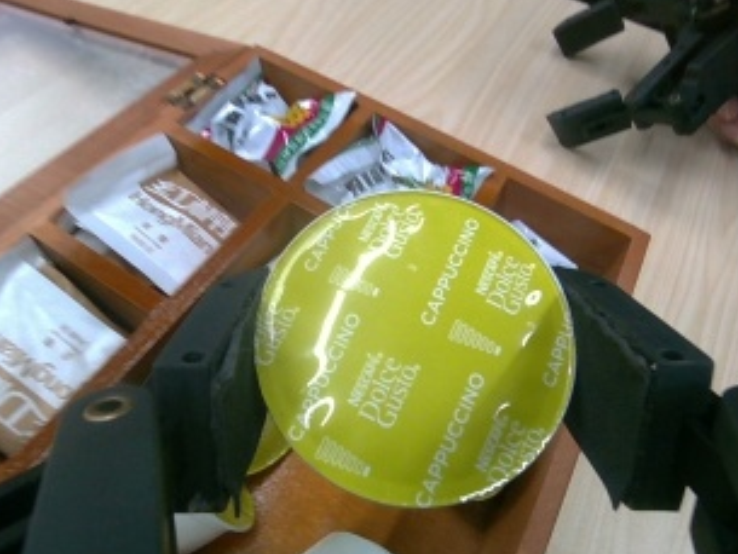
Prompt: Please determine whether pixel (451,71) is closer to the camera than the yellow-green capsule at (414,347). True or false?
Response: False

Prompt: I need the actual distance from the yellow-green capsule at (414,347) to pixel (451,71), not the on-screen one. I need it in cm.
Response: 29.7 cm

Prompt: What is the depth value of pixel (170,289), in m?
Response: 0.177 m

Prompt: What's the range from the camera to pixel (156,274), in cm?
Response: 17.9 cm

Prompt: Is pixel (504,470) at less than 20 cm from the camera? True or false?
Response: True

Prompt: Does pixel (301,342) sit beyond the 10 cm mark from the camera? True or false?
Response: False

